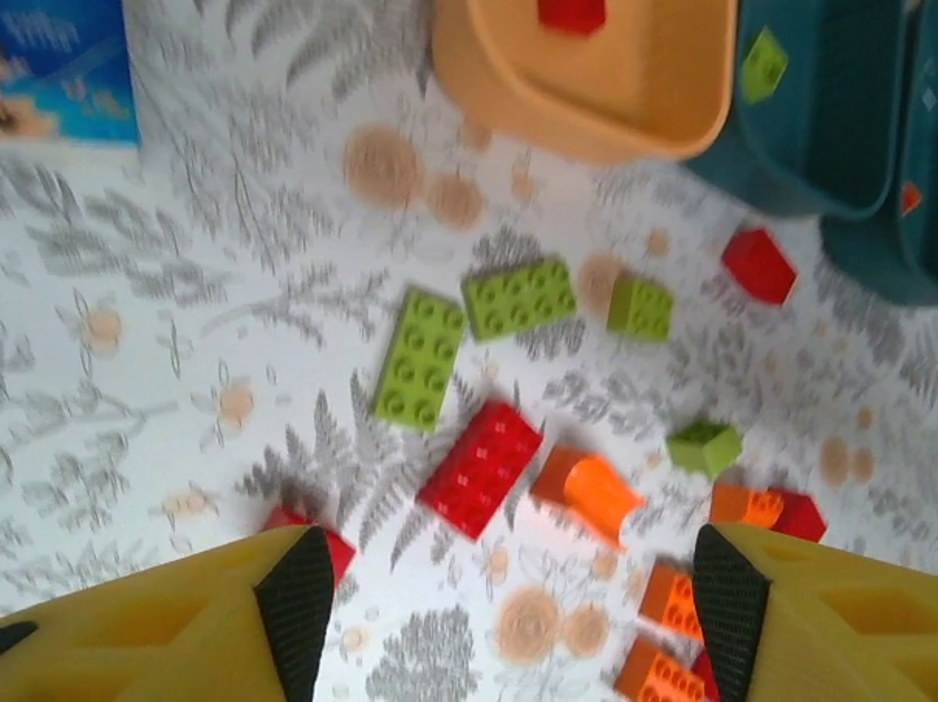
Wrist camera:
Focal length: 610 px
Operator: The lime green brick at (427, 334) is where the orange plastic tub at (635, 90) has to end up. Which way does it move, left or right?
a: left
b: right
Robot: a
Operator: What's the sideways direction that gets the gripper clear of the red lego at (472, 481)?
a: left
b: right
Robot: b
Operator: can you tell me if the red lego at (472, 481) is down or up from the lime green brick at (427, 334) in the picture?
a: down
b: up
Robot: a
Operator: In the wrist camera image, which vertical direction is the orange plastic tub at (635, 90) from the lime green brick at (427, 334)? Pick down or up.
a: up
b: down
Robot: a
Operator: Looking at this image, if the gripper moves 10 cm forward, will the fingertips travel beyond the lime green brick at (427, 334)?
a: Yes
b: No
Robot: b
